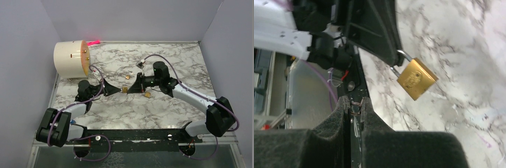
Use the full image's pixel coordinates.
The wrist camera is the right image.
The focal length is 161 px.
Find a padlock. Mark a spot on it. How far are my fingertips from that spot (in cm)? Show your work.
Where the fingertips would meet: pixel (357, 100), depth ≈ 14.9 cm
Padlock: pixel (417, 79), depth ≈ 16.2 cm
Forward = object depth - fingertip depth = 16.2 - 14.9 = 1.3 cm
Right of the fingertips ≈ 6.0 cm
Down from the fingertips ≈ -2.0 cm
Distance = sqrt(forward^2 + right^2 + down^2) = sqrt(1.3^2 + 6.0^2 + (-2.0)^2) = 6.5 cm
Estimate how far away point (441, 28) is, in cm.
32.2
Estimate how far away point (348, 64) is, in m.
0.504
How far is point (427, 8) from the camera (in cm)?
35.7
